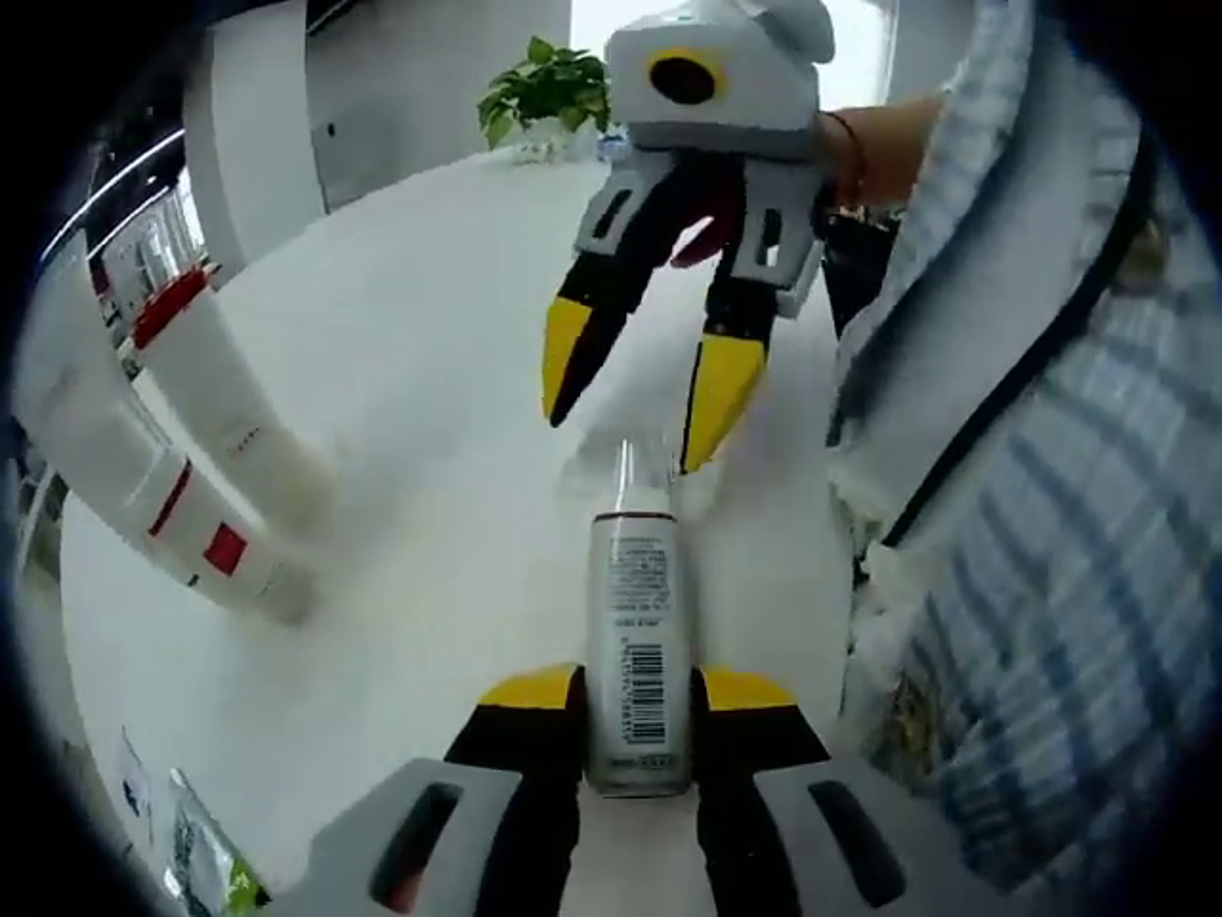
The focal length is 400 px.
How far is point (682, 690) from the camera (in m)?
0.094
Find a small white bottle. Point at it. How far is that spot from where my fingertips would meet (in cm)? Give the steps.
Where the fingertips would meet: at (621, 637), depth ~ 12.4 cm
Small white bottle: at (636, 639), depth ~ 10.2 cm
Ahead = object depth - fingertip depth = 10.2 - 12.4 = -2.2 cm
Right of the fingertips ~ 0.5 cm
Down from the fingertips ~ -0.8 cm
Total distance = sqrt(ahead**2 + right**2 + down**2) = sqrt((-2.2)**2 + 0.5**2 + (-0.8)**2) = 2.4 cm
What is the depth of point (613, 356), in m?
0.223
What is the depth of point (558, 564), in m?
0.145
